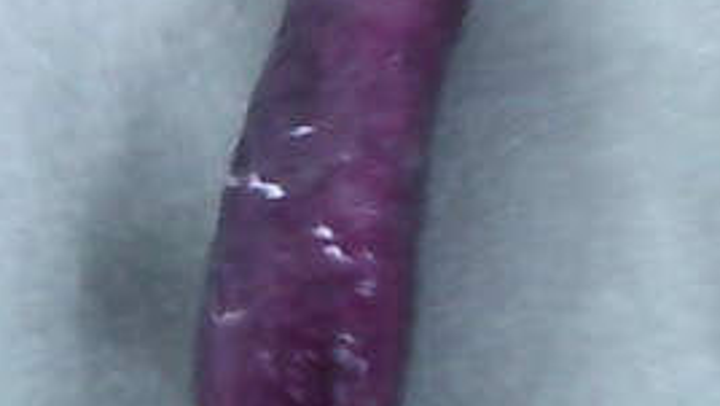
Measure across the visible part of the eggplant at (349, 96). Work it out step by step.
Real size ≈ 3.4 cm
Edges: (259, 79), (433, 112)
Size in the image = √((433 − 259)² + (112 − 79)²) = 177 px
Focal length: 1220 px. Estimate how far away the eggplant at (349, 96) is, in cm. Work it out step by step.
Distance = focal length × real size / size in the image = 1220 × 3.4 / 177 = 23.4 cm
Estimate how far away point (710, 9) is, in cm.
26.3
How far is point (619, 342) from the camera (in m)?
0.244
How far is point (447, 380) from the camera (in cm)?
24.4
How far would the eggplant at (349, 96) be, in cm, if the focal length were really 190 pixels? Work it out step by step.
Distance = focal length × real size / size in the image = 190 × 3.4 / 177 = 3.6 cm
